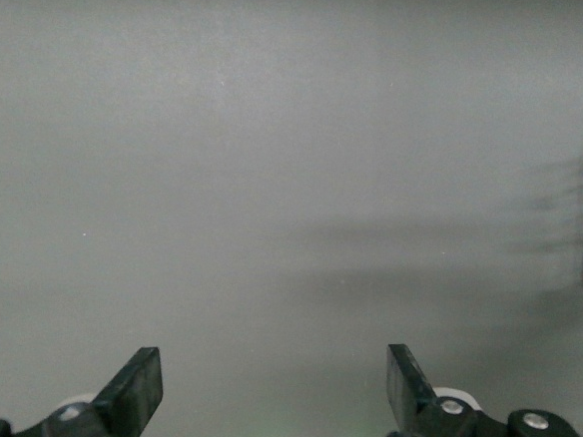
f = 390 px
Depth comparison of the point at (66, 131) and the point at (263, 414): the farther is the point at (263, 414).
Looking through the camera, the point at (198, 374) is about 0.621 m away.
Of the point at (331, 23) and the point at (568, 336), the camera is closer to the point at (331, 23).
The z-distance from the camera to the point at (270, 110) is 0.531 m.
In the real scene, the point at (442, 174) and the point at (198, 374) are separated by 0.489 m, point to point.
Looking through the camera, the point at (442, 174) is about 0.546 m away.
